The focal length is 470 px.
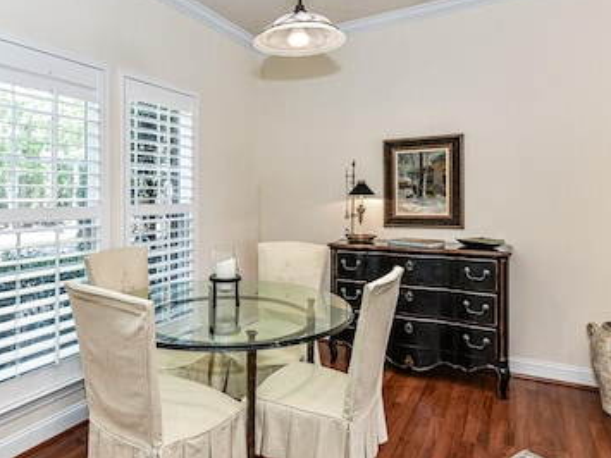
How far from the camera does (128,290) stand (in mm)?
2622

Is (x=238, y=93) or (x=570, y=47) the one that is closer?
(x=570, y=47)

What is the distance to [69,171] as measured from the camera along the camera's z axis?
2509 mm

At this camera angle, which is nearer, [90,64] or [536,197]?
[90,64]

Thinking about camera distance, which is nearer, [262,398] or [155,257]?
[262,398]

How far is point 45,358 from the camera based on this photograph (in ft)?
7.92

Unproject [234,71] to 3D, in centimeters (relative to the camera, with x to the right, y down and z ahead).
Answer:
(-68, -147, 423)

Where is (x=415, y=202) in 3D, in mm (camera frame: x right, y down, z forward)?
(882, -234, 4109)

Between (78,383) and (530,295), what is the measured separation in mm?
3266

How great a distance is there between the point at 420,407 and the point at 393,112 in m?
2.34

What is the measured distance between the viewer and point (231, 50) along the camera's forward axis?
4170 millimetres

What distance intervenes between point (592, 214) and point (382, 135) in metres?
1.60

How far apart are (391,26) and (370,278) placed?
7.09ft

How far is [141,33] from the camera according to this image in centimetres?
307

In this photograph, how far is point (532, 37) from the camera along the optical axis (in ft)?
12.2

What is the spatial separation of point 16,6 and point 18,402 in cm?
209

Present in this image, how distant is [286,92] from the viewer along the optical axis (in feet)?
15.0

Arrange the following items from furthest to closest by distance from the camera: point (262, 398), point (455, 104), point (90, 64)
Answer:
point (455, 104), point (90, 64), point (262, 398)

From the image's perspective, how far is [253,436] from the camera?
6.70 feet

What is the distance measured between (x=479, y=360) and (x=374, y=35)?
2.76 meters

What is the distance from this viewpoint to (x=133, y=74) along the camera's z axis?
2.98 meters

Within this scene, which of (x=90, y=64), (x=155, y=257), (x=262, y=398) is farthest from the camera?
(x=155, y=257)

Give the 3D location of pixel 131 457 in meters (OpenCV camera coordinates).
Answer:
(-0.64, 0.83, 1.66)
